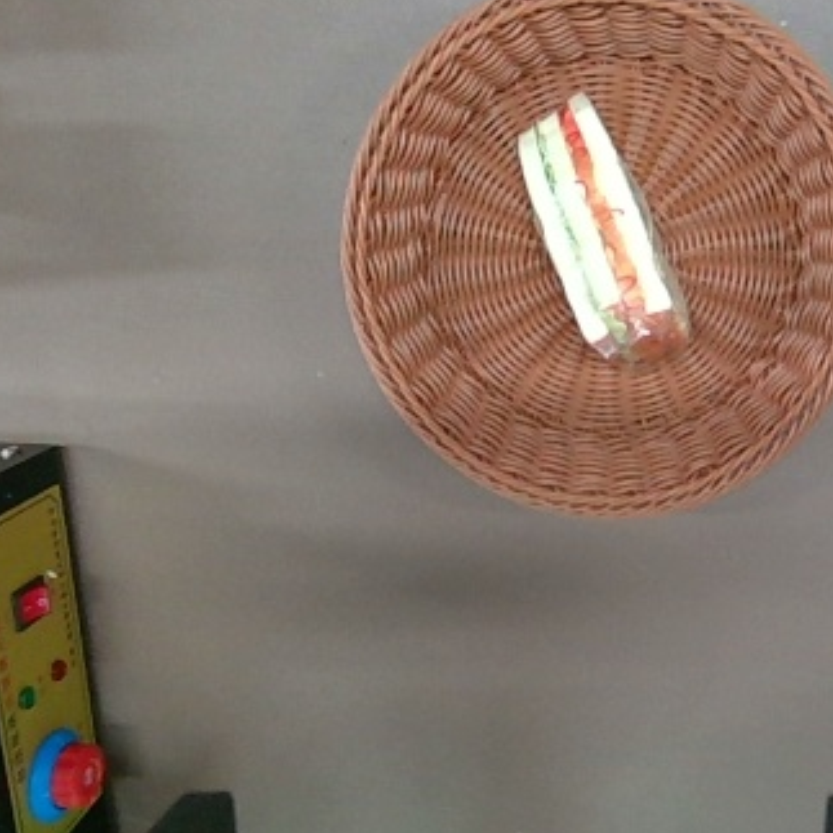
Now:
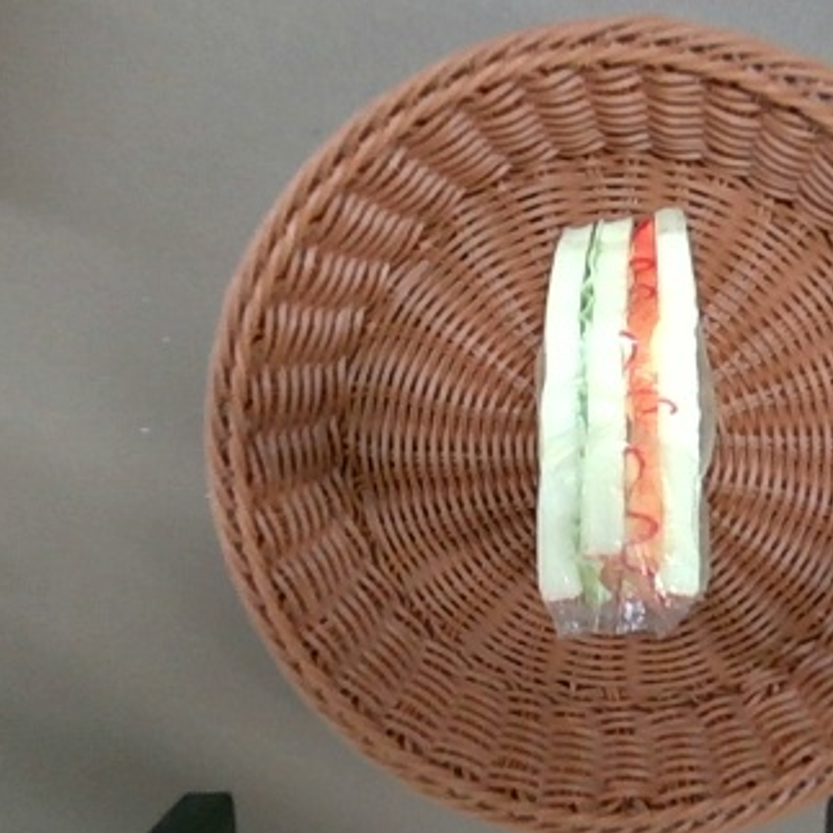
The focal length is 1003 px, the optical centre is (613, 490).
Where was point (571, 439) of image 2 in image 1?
[570, 252]
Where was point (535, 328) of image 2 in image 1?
[526, 205]
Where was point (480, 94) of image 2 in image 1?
[436, 76]
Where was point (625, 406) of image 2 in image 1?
[594, 222]
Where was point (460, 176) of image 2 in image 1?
[443, 131]
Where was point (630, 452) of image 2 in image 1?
[606, 247]
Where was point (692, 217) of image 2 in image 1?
[593, 93]
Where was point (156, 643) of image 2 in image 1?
[381, 505]
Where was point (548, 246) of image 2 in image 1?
[513, 150]
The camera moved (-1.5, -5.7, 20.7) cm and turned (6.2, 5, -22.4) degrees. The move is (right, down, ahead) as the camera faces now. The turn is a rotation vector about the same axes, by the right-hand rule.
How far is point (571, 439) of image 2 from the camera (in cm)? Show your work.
Match in image 1: (570, 252)
Lens distortion: small
Without the rotation = (570, 252) rotated by (-6.2, -5, 22.4) degrees = (558, 346)
Shift in y = 346 - 439 = -93 px
Pixels from centre = 346 - 490 = -144 px
Depth = (focal length * move down - pixels from centre * move ahead) / shift = (1003 * (-5.7) - (-144) * 20.7) / (-93) = (-5717.1 - (-2980.8)) / (-93) = -2736.3 / (-93) = 29.4 cm
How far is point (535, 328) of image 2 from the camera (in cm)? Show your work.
Match in image 1: (526, 205)
Lens distortion: small
Without the rotation = (526, 205) rotated by (-6.2, -5, 22.4) degrees = (535, 287)
Shift in y = 287 - 328 = -41 px
Pixels from centre = 287 - 490 = -203 px
Depth = (focal length * move down - pixels from centre * move ahead) / shift = (1003 * (-5.7) - (-203) * 20.7) / (-41) = (-5717.1 - (-4202.1)) / (-41) = -1515 / (-41) = 37.0 cm
